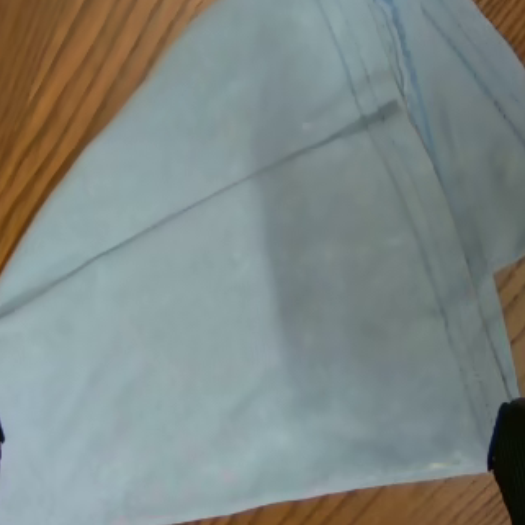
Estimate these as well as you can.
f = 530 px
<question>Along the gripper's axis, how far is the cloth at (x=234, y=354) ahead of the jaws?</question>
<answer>0.129 m</answer>
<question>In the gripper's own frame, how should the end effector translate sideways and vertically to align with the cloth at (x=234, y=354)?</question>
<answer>left 0.006 m and down 0.083 m</answer>
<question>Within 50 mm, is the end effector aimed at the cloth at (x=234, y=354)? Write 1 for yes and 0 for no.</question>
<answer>0</answer>
